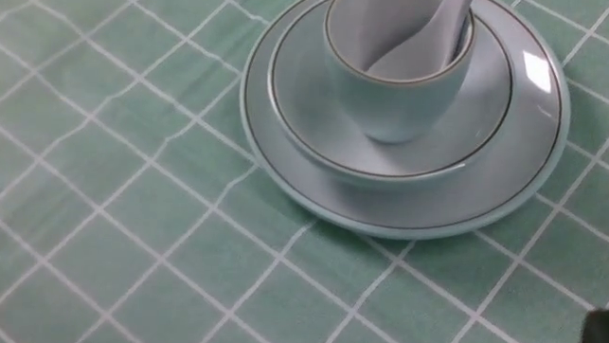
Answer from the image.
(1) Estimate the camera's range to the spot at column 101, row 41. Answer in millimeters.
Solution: Around 529 mm.
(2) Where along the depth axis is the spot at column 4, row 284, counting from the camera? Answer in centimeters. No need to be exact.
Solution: 45 cm from the camera.
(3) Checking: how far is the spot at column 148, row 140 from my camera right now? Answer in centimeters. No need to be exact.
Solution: 49 cm.
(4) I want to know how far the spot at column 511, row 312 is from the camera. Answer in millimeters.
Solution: The spot at column 511, row 312 sits about 429 mm away.
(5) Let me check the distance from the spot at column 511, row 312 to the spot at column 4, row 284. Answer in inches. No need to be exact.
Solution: Best guess: 10 in.
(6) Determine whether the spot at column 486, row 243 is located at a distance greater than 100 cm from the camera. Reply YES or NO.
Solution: NO.
